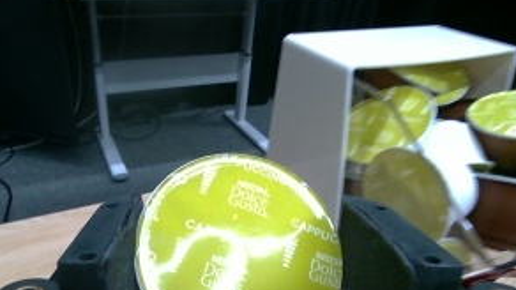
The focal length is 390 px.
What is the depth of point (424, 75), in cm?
23.1
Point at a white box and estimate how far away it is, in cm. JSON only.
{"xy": [324, 55], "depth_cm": 21.4}
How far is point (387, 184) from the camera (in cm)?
19.9
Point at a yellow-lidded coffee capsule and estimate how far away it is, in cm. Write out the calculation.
Position in the image: (237, 257)
Opposite edges: (136, 258), (341, 258)
Apparent span = 341 - 136 = 205 px
Actual span: about 4.6 cm
Distance = focal length * actual span / apparent span = 390 * 4.6 / 205 = 8.8 cm
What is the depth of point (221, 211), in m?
0.085
